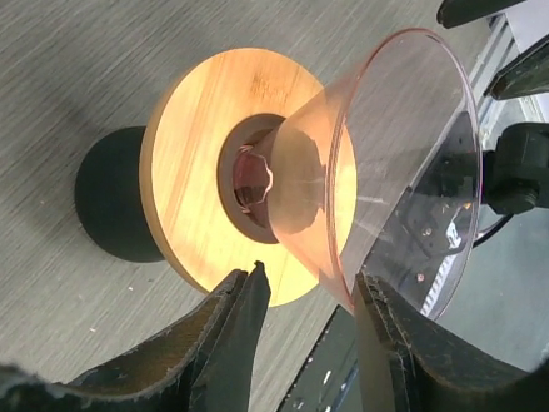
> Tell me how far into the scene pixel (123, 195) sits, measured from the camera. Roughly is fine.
Approx. 0.30 metres.
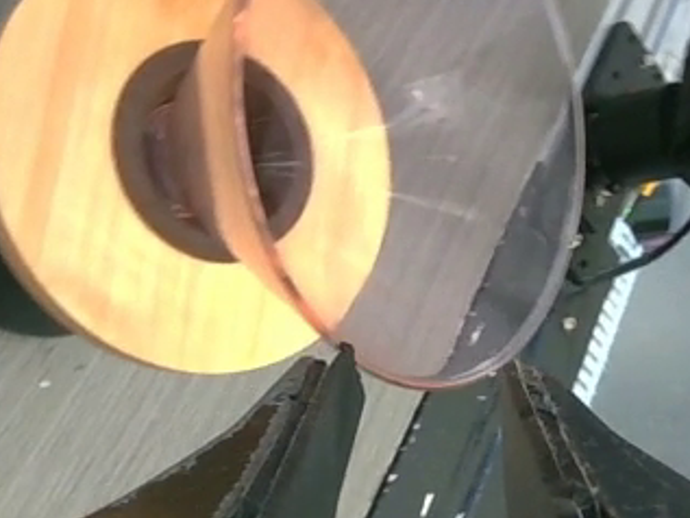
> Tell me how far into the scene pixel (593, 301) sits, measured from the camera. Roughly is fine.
Approx. 0.56 metres.
